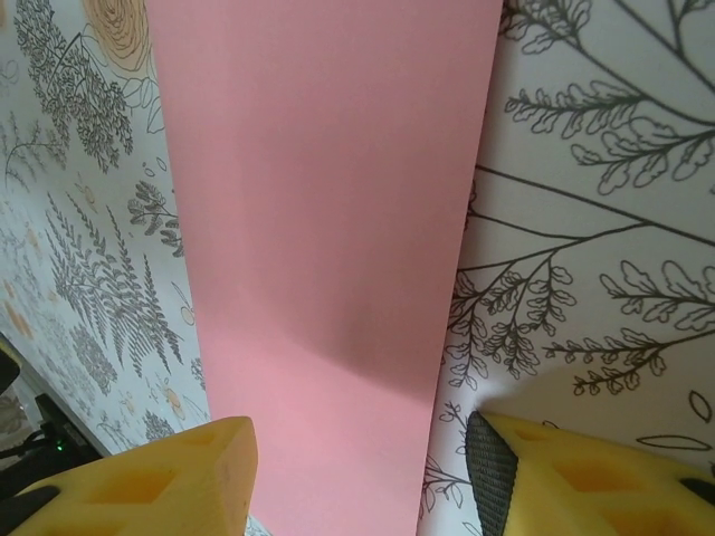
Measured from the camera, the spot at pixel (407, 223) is 84mm away.
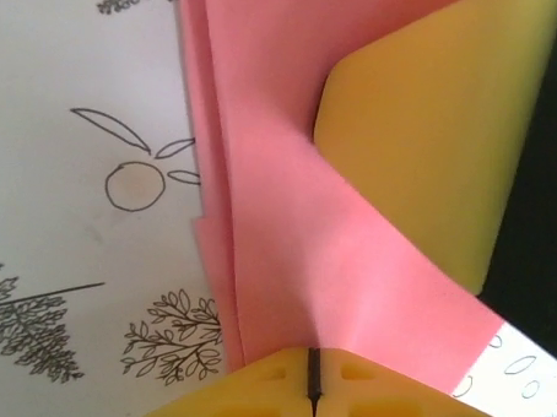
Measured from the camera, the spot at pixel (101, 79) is 68mm away.
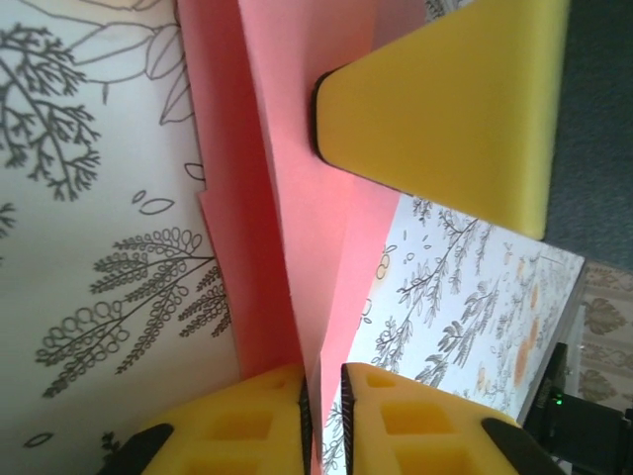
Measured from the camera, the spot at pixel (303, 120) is 71mm away.
